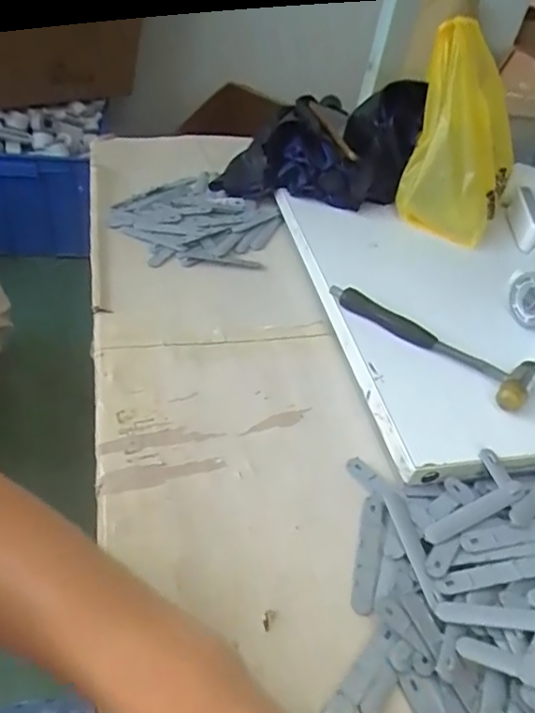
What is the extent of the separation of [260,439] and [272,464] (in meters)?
0.027

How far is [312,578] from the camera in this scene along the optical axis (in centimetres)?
41.1

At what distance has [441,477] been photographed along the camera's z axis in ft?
1.513

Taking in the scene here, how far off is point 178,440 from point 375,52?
1.882 ft

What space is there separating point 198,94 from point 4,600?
1.728 meters

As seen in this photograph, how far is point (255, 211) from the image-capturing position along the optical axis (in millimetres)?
734

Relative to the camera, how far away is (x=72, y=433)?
167.3 centimetres

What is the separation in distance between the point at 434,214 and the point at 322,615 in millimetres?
479

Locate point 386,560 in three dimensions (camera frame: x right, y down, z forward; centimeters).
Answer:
(8.8, 15.2, 41.8)

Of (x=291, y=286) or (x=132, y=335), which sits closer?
(x=132, y=335)

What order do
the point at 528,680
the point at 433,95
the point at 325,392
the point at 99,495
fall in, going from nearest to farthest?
1. the point at 528,680
2. the point at 99,495
3. the point at 325,392
4. the point at 433,95

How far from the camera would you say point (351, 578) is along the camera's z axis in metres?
0.411

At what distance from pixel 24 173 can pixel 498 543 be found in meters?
1.479

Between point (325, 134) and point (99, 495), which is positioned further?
point (325, 134)

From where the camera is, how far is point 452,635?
378 millimetres

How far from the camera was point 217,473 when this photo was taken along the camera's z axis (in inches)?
18.37

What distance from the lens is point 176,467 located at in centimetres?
46.3

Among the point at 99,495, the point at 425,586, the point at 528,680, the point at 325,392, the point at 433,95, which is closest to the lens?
the point at 528,680

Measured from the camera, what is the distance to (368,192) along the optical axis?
69.2 cm

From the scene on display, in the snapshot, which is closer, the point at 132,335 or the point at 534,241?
the point at 132,335

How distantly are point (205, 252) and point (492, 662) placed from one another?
1.625 ft

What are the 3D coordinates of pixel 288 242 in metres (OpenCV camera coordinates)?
(0.025, -0.138, 0.683)

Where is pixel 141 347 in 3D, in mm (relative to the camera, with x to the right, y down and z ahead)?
(-124, -9, 555)
